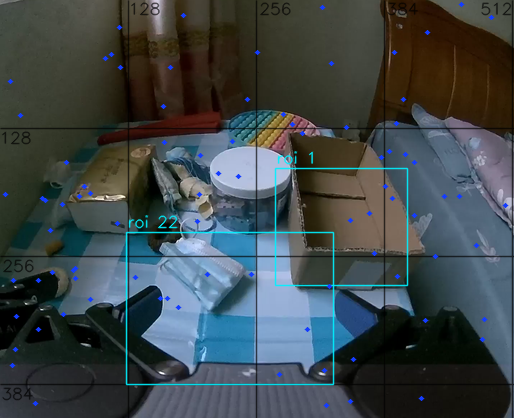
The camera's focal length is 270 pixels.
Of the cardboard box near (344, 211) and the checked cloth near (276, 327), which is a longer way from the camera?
the cardboard box

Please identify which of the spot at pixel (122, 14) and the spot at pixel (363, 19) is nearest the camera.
the spot at pixel (122, 14)

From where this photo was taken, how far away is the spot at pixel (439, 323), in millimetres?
74 mm

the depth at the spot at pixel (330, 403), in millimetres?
45 mm

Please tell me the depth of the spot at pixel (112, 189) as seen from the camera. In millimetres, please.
287 mm

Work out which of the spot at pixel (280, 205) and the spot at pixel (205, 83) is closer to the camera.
the spot at pixel (280, 205)

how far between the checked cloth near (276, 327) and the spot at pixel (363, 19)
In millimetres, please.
1217 mm

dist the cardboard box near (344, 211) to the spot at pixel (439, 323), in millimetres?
302 mm

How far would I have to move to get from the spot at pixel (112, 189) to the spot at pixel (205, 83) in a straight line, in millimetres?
523 mm

